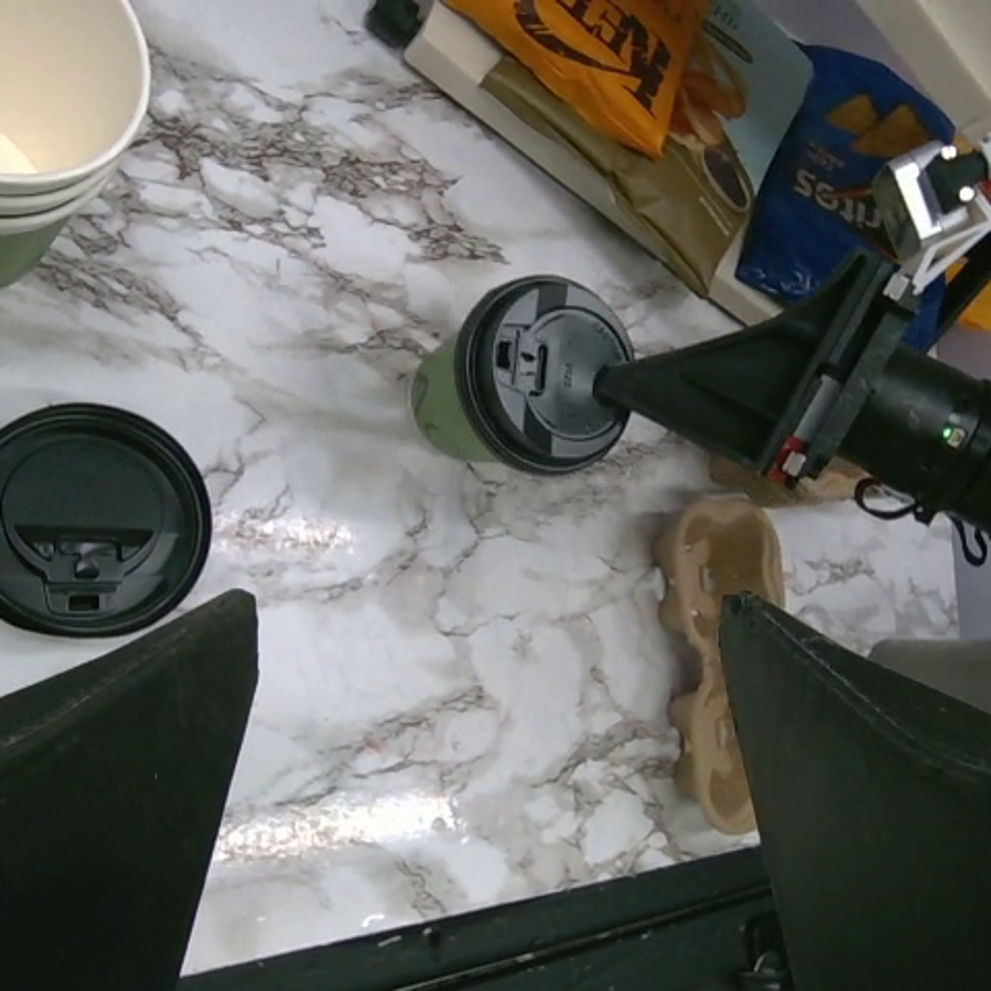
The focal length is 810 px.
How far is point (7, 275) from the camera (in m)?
0.30
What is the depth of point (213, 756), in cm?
12.5
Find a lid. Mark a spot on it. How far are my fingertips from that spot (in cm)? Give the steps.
Where the fingertips would meet: pixel (489, 607), depth: about 14.9 cm
Lid: pixel (79, 510), depth: about 32.0 cm
Ahead = object depth - fingertip depth = 32.0 - 14.9 = 17.1 cm
Right of the fingertips: about -17.1 cm
Down from the fingertips: about -1.6 cm
Total distance = sqrt(ahead^2 + right^2 + down^2) = sqrt(17.1^2 + (-17.1)^2 + (-1.6)^2) = 24.2 cm
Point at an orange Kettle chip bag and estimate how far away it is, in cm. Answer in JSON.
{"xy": [612, 56], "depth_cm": 47.3}
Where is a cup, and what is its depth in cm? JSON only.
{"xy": [48, 77], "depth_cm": 26.8}
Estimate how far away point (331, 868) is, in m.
0.39
